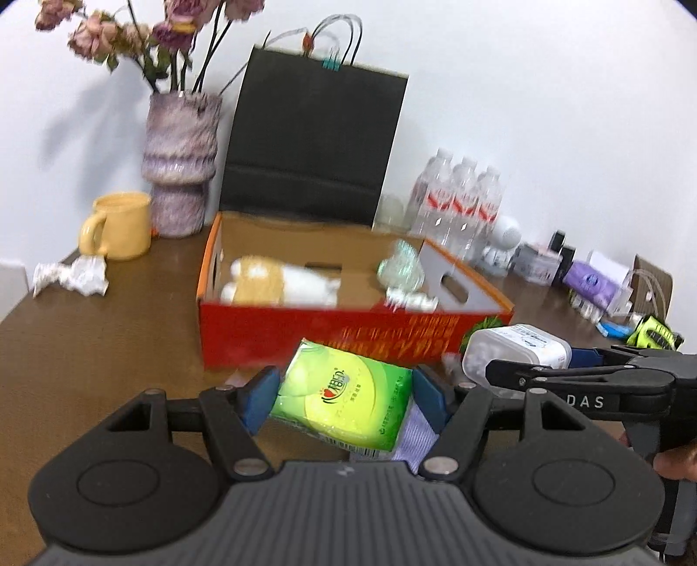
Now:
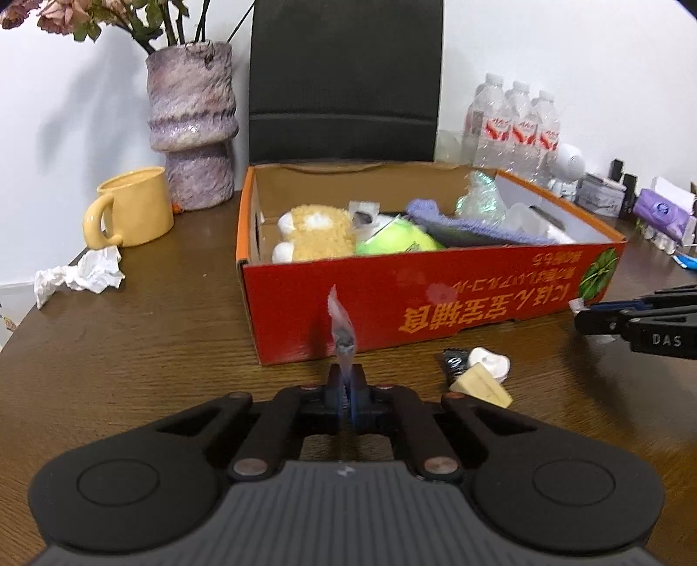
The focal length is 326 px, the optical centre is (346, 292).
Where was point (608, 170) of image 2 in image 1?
[549, 241]
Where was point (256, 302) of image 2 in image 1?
[205, 324]
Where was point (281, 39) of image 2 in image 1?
[262, 103]
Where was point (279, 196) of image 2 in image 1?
[237, 241]
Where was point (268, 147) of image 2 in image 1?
[237, 192]
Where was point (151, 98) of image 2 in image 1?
[149, 134]
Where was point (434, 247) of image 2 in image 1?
[342, 302]
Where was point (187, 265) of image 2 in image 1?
[158, 285]
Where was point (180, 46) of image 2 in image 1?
[179, 93]
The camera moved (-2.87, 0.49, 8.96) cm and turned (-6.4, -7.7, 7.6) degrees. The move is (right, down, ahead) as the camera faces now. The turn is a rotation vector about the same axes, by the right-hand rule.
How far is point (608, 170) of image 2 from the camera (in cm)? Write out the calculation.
Same point in image 1: (549, 241)
Lens distortion: too large to triangulate
Depth ≈ 58.2 cm
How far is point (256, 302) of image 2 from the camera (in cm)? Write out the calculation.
Same point in image 1: (205, 324)
Lens distortion: too large to triangulate
Depth ≈ 16.1 cm
